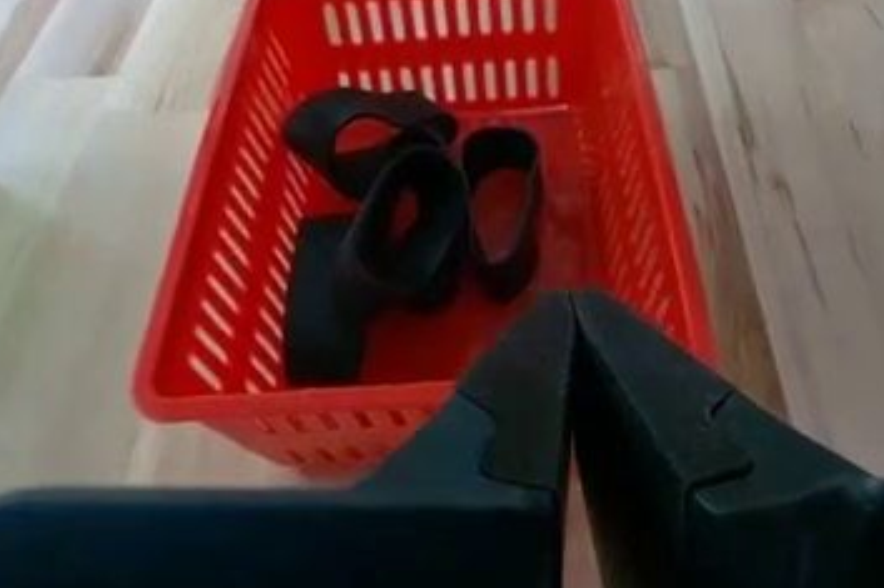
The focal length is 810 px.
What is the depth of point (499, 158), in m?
0.258
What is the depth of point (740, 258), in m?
0.237
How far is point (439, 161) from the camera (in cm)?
22.6
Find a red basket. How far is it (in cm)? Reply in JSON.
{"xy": [587, 128], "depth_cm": 26.7}
